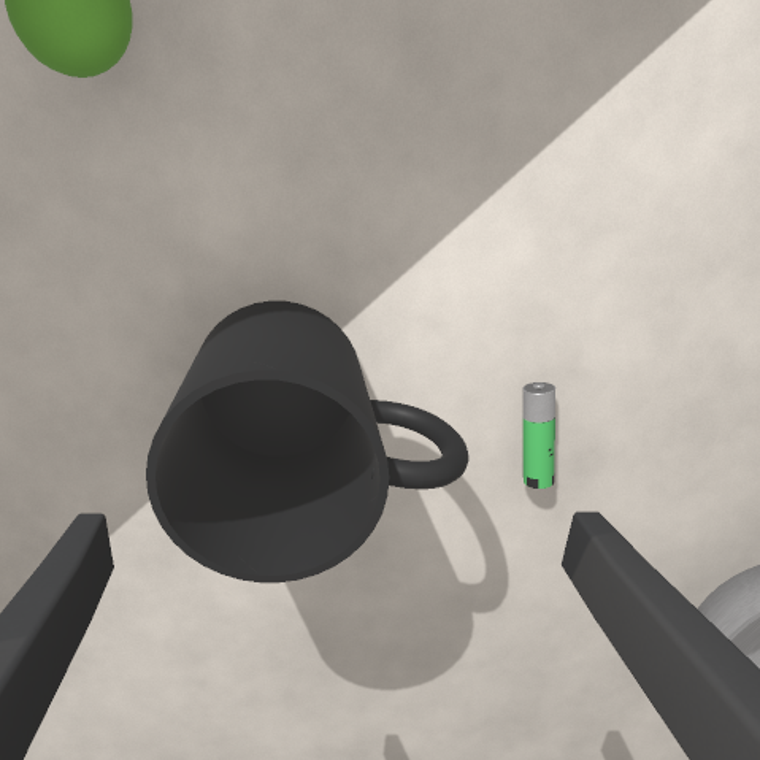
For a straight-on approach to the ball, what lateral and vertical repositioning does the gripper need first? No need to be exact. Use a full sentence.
To line the gripper up with the ball, it should move 8cm to the left and 11cm up.
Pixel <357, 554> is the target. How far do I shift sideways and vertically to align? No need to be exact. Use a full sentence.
For the TCP to aim directly at pixel <357, 554>, the required in-plane correction is 2cm to the right and 12cm down.
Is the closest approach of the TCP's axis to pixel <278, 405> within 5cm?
Yes
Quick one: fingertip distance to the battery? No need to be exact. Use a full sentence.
The battery sits 17cm from the gripper's fingertips.
